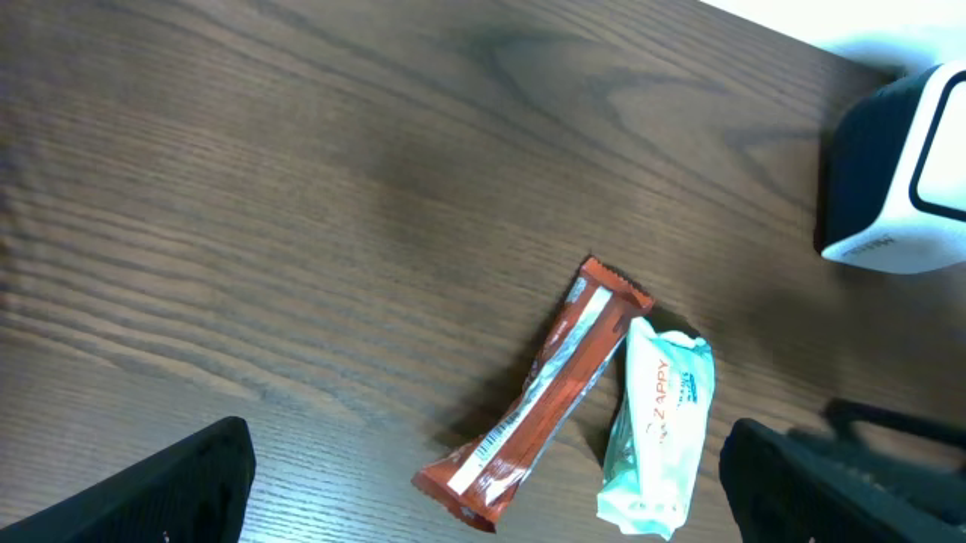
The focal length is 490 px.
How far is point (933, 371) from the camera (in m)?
0.362
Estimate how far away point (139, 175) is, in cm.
27.9
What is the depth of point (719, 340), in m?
0.333
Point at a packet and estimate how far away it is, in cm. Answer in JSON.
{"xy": [652, 459], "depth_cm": 26.2}
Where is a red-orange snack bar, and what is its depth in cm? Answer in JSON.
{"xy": [471, 481], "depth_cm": 25.6}
